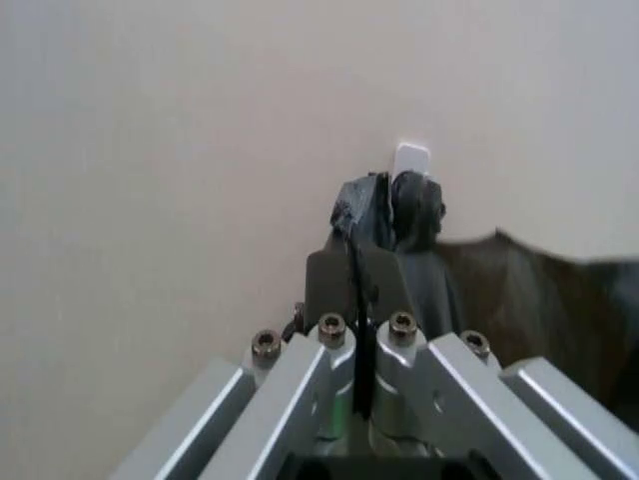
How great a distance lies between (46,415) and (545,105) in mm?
711

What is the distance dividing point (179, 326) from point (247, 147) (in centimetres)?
17.8

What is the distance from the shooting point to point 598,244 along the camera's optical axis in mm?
526

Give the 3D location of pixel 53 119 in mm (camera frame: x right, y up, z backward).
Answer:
(-271, 92, -325)

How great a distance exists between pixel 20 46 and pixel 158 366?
0.921ft

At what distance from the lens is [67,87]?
325 mm

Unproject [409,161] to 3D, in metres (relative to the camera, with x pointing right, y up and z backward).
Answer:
(0.121, 0.079, -0.430)

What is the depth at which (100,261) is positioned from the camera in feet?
1.157

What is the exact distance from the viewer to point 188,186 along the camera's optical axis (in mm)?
367

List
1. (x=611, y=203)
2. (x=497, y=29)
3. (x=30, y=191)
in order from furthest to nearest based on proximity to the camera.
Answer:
1. (x=611, y=203)
2. (x=497, y=29)
3. (x=30, y=191)

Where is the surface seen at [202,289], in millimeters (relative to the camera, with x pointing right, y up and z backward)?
(-139, -44, -384)

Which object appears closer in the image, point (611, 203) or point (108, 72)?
point (108, 72)

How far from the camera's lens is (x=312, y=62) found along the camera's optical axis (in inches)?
15.12

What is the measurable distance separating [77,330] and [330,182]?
317mm

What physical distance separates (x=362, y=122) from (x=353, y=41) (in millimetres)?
73

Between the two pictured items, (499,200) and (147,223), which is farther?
(499,200)

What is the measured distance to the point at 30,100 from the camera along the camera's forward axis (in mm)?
318

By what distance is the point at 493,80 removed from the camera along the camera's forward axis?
0.446 m

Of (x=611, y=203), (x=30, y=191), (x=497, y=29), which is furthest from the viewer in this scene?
(x=611, y=203)

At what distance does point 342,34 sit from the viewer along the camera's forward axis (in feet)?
1.275

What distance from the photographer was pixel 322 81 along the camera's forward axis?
39.0cm

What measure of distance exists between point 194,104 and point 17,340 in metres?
0.268

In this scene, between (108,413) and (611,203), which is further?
(611,203)
